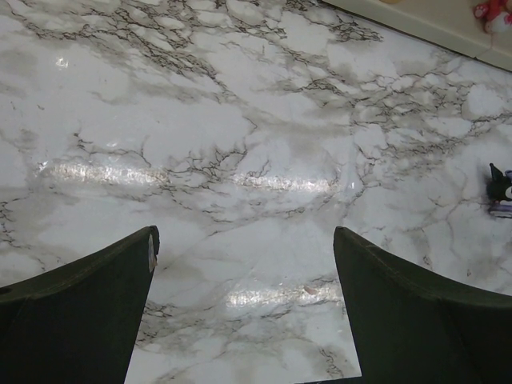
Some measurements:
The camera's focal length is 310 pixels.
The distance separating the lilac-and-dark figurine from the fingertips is 38.5 centimeters.
